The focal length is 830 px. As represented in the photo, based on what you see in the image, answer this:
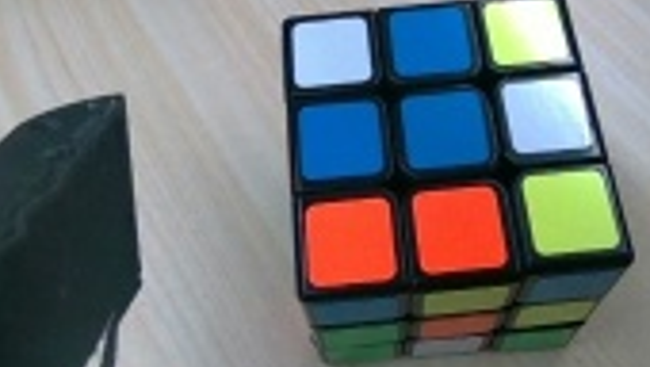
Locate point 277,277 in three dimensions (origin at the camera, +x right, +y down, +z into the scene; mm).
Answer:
(-11, 21, 200)

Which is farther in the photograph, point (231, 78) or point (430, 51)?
point (231, 78)

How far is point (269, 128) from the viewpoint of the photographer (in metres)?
0.215

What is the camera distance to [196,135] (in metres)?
0.216

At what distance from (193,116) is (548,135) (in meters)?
0.104

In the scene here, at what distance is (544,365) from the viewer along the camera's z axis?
0.187m

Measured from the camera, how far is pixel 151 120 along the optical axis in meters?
0.219

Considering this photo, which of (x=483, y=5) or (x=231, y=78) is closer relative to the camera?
(x=483, y=5)

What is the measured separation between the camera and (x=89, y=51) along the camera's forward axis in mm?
228

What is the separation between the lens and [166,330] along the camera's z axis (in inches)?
7.74

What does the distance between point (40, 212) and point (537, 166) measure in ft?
0.305

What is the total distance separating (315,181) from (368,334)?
0.116 ft

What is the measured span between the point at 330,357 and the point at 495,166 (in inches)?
2.39

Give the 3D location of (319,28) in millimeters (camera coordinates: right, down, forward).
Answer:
(-1, -30, 158)

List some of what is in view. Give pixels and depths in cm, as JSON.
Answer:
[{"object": "cube", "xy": [449, 173], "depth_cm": 14.5}]

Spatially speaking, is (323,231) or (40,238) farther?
(323,231)

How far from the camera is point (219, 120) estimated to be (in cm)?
21.7

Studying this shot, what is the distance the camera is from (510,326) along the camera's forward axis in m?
0.167
